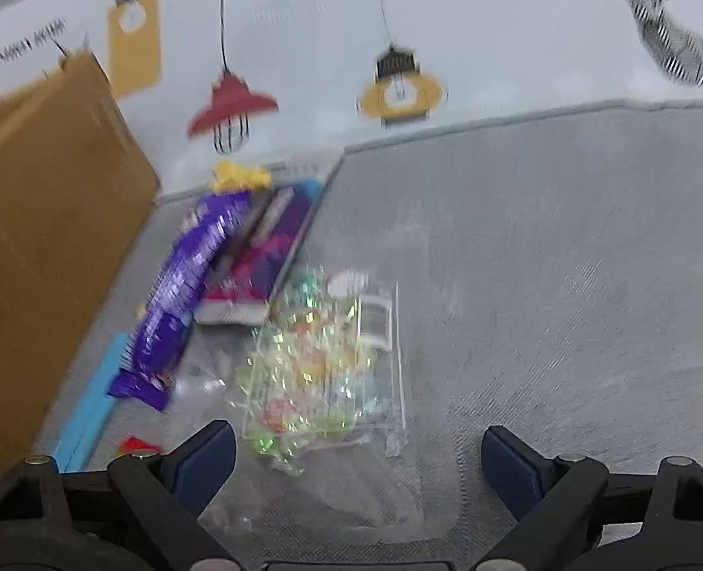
In this image, is the spot at (363, 257) over 18 inches away from the camera? (yes/no)
no

How far does the camera sit from the spot at (252, 301)? Answer in a sentence.
That's 8.7 inches.

Estimate the distance from the camera to the spot at (123, 273). Tell me briefly.
Maybe 12.1 inches.

What's the z-distance of the spot at (458, 125) from the camera? Tell me briefly.
Somewhere near 12.2 inches.

Which has the larger distance to the camera, the spot at (204, 30) or the spot at (563, 190)? Answer in a sentence.
I'd go with the spot at (204, 30).

What's the camera depth reading for the spot at (284, 317)? Tell me briefly.
Approximately 9.0 inches.

